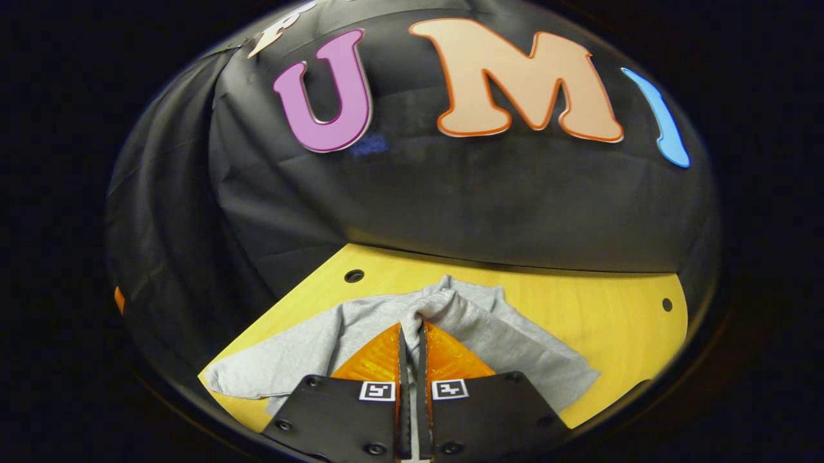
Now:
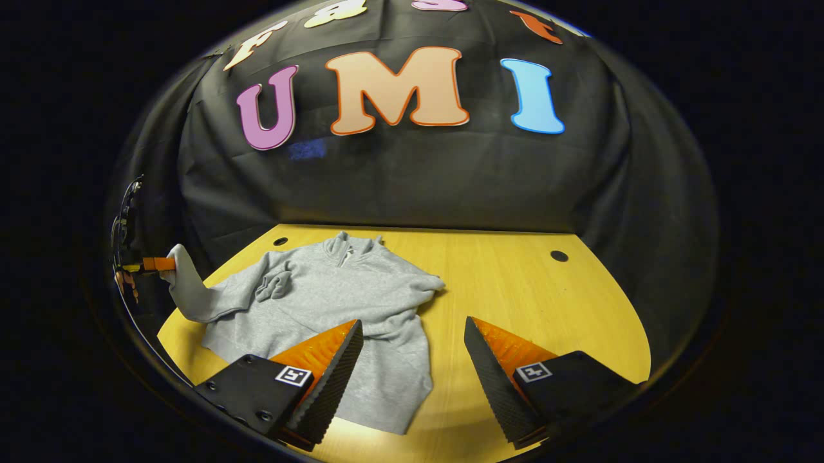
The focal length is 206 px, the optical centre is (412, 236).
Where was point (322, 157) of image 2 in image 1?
[416, 167]
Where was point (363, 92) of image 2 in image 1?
[486, 73]
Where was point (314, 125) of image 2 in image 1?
[404, 117]
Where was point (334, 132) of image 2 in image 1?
[443, 130]
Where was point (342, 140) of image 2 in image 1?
[450, 145]
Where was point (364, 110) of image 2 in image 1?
[492, 100]
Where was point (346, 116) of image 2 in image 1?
[463, 105]
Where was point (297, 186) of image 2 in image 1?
[378, 204]
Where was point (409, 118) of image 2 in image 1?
[557, 123]
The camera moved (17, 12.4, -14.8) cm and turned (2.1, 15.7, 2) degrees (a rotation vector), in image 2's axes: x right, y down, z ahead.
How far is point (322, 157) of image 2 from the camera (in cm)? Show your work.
In image 1: (416, 167)
Lens distortion: too large to triangulate
Depth ~ 51.8 cm
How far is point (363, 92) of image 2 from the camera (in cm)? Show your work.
In image 1: (486, 73)
Lens distortion: too large to triangulate
Depth ~ 39.6 cm
